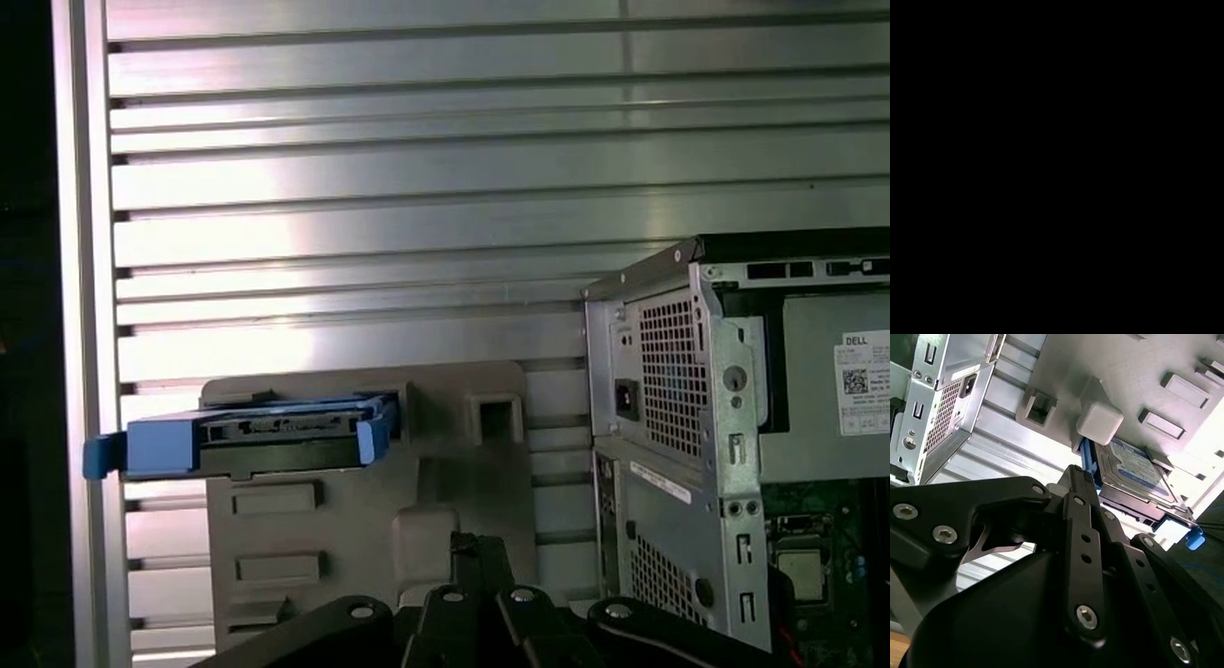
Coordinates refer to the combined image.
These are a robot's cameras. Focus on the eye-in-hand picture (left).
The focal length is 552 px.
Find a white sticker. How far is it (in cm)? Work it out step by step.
Pixel: (862, 383)
Edge pixels: (861, 331), (861, 434)
Size in the image = 434 − 331 = 103 px
Real size ≈ 4.2 cm
Distance from the camera = focal length × real size ÷ size in the image = 552 × 4.2 ÷ 103 = 22.5 cm
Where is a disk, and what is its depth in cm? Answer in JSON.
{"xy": [286, 433], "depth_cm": 22.3}
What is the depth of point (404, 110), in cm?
38.5
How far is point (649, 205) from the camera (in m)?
0.39
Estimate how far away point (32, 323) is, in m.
1.19
